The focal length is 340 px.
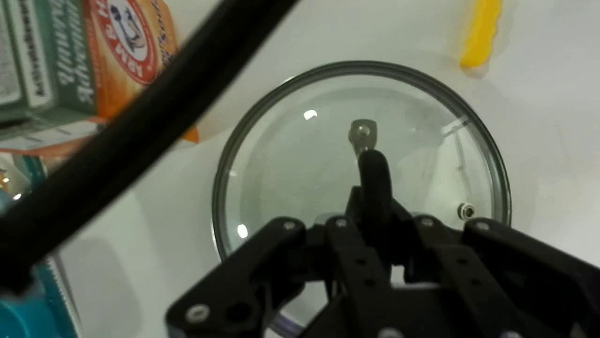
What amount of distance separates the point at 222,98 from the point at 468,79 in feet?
0.498

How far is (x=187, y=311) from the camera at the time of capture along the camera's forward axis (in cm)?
8.5

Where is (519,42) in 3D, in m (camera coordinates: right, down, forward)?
(0.132, -0.078, 0.210)

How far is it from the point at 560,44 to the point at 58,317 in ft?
1.135

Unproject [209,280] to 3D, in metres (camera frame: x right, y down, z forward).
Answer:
(-0.026, 0.031, 0.096)

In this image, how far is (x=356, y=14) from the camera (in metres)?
0.214

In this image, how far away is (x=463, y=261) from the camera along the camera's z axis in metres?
0.098

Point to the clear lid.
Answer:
[309,165]

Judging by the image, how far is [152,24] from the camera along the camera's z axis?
0.174 metres

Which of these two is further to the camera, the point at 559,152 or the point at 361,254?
the point at 559,152

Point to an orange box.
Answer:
[129, 56]

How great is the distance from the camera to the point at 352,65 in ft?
0.681

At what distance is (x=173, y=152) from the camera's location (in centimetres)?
21.6

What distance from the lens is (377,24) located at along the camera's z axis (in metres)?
0.213

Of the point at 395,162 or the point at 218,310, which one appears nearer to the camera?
the point at 218,310

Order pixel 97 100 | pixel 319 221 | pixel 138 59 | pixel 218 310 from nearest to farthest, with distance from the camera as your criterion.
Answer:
1. pixel 218 310
2. pixel 97 100
3. pixel 138 59
4. pixel 319 221

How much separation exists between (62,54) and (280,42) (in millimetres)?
135

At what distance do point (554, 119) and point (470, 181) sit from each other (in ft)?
0.213

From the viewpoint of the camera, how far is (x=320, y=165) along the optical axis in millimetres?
209
